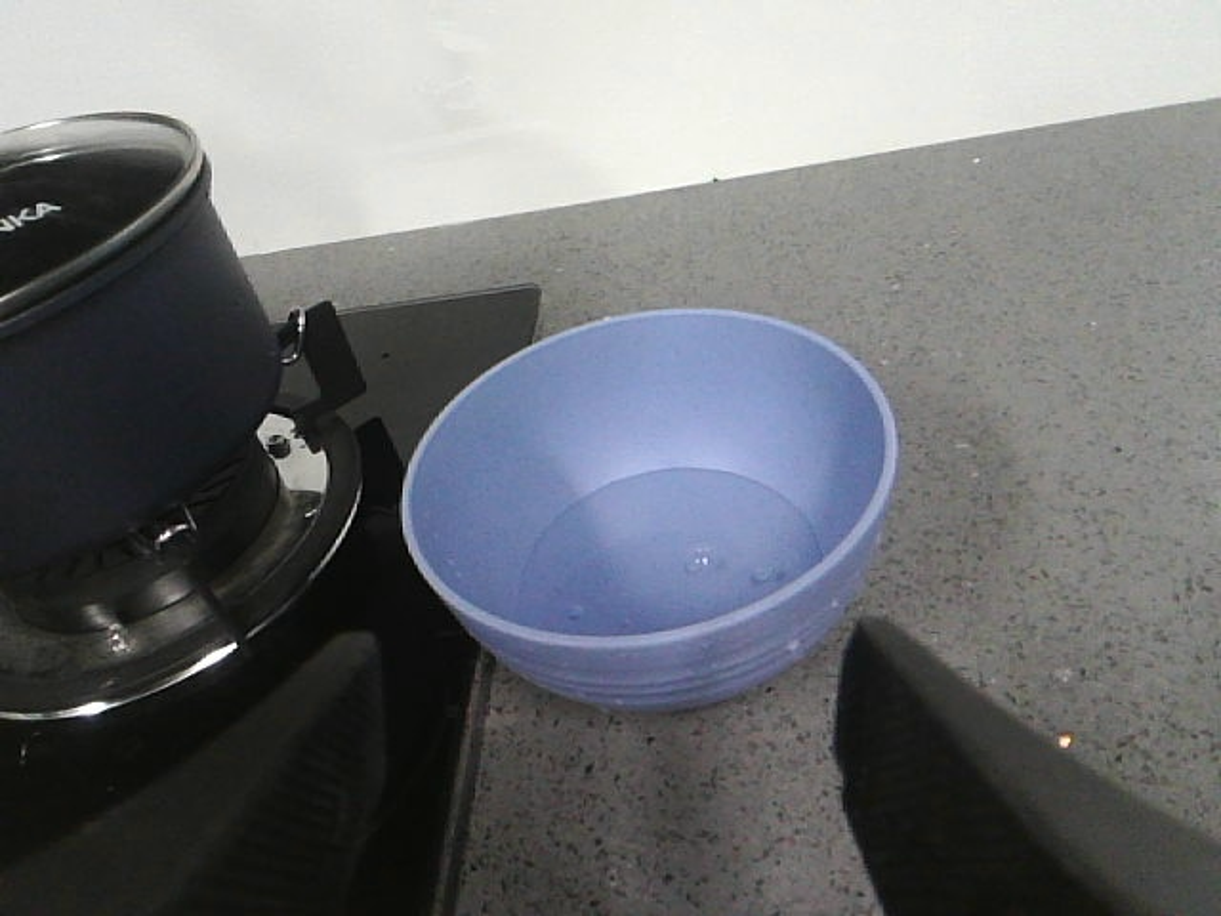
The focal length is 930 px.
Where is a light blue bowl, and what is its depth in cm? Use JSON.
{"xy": [645, 504], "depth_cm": 35.2}
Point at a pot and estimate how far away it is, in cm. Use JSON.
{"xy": [138, 338], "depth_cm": 28.0}
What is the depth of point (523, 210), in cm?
59.9
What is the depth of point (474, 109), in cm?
55.7
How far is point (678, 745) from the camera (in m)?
0.285
